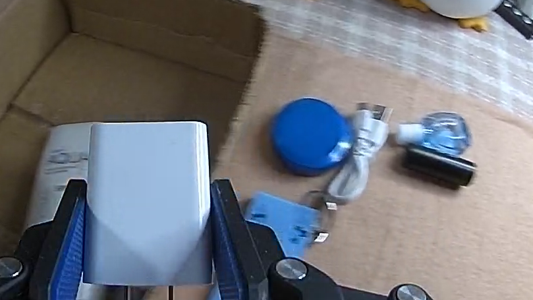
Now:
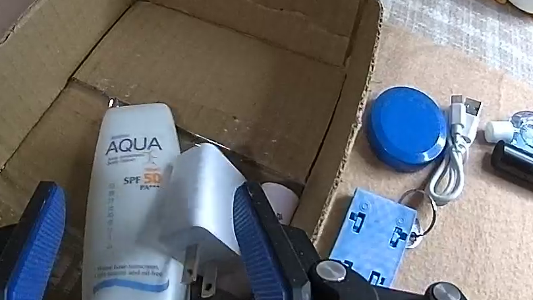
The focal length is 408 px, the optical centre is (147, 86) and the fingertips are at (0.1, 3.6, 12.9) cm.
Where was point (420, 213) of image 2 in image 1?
[322, 213]
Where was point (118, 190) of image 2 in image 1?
[47, 196]
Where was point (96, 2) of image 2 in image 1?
[30, 37]
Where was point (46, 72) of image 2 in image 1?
out of view
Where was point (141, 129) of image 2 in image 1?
[75, 144]
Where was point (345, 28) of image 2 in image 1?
[247, 48]
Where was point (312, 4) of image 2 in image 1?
[217, 29]
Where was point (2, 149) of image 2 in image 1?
out of view
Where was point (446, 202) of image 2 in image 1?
[348, 202]
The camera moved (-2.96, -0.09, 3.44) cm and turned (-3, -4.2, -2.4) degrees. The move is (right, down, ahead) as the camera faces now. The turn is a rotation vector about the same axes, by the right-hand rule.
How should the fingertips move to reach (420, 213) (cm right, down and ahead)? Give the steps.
Same point in image 1: (322, 213)
Lens distortion: too large to triangulate
Estimated depth ≈ 17.3 cm
Right of the camera ≈ 14.4 cm
Down from the camera ≈ 6.8 cm
Offset = (right, down, depth) − fingertips = (14.4, 6.8, 17.3) − (0.1, 3.6, 12.9) = (14.3, 3.2, 4.4) cm
Between the fingers? no
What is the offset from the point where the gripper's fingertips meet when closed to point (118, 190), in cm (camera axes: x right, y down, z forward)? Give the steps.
Same point in image 1: (47, 196)
Lens distortion: too large to triangulate
Estimated depth ≈ 18.0 cm
Right of the camera = (x − centre x) × depth / focal length = (118 − 147) × 18.0 / 408 = -1.3 cm
Down from the camera = (y − centre y) × depth / focal length = (190 − 86) × 18.0 / 408 = 4.6 cm
Offset = (right, down, depth) − fingertips = (-1.3, 4.6, 18.0) − (0.1, 3.6, 12.9) = (-1.4, 1.0, 5.1) cm
Between the fingers? no
